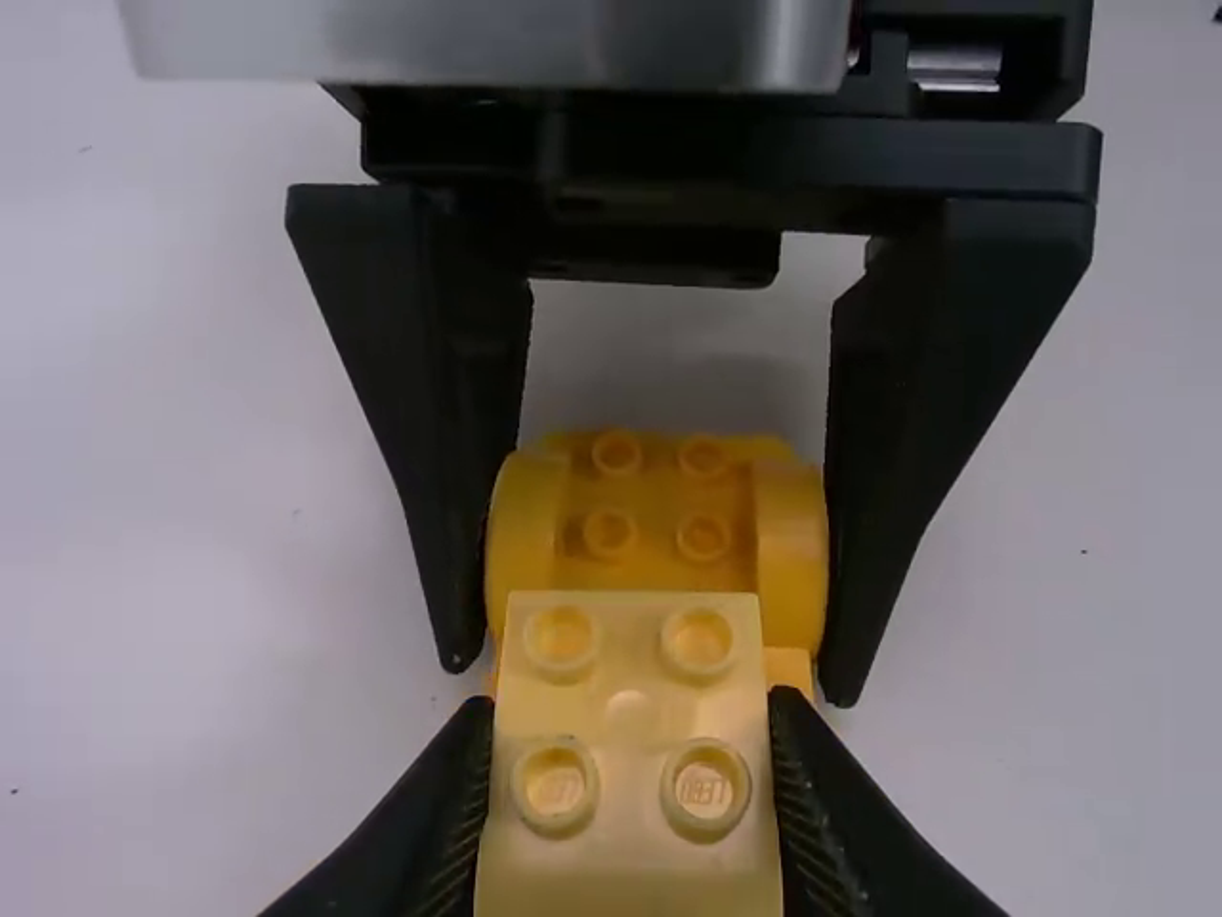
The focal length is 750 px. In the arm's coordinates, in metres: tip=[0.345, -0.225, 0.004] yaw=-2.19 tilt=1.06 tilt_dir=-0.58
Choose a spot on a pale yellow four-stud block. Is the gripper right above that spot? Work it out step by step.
Pale yellow four-stud block: at (629, 755)
Spot straight below the gripper: (631, 736)
Error right in the image ≈ 0.000 m
Error up in the image ≈ -0.003 m
Image right, in the arm's axes = (cos(yaw), sin(yaw)) = (cos(-2.19), sin(-2.19)) = (-0.580, -0.814)
Image up, in the arm's axes = (-sin(yaw), cos(yaw)) = (0.814, -0.580)
Move = error right * image right + error up * image up = 0.000 * (-0.580, -0.814) + (-0.003) * (0.814, -0.580) = (-0.002, 0.002) m
Goal = tip + move = (0.345, -0.225) + (-0.002, 0.002) = (0.343, -0.223) m
Length of the move = sqrt((-0.002)^2 + 0.002^2) = 0.003 m
Lined up (within 0.02 m)? 0.003 < 0.02, so yes
